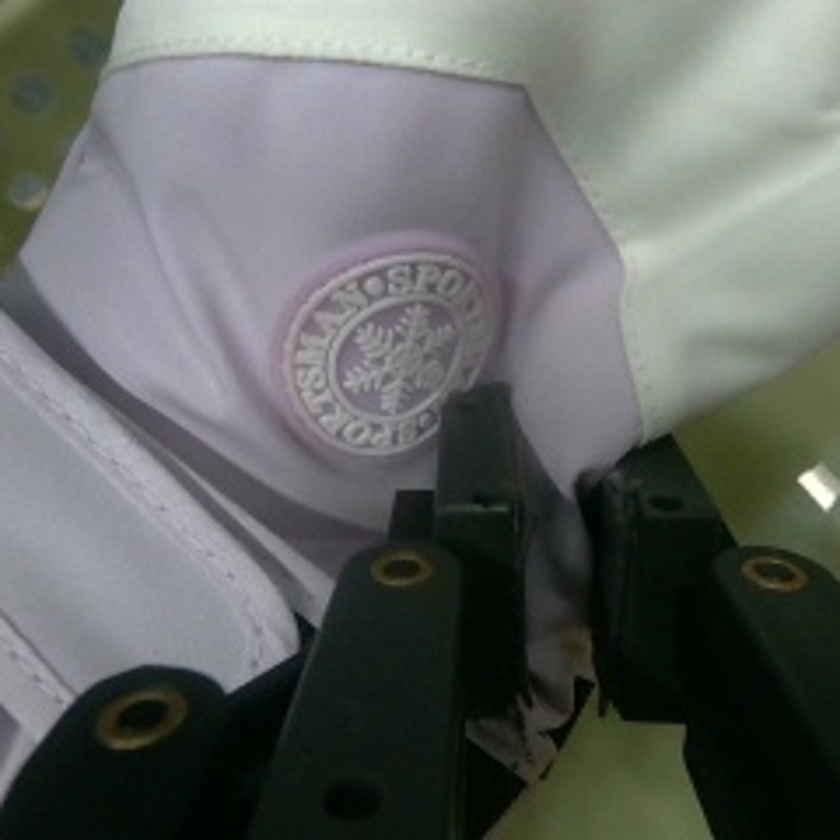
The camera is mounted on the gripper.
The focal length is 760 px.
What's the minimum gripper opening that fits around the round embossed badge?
about 1.9 centimeters
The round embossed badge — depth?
about 8.2 centimeters
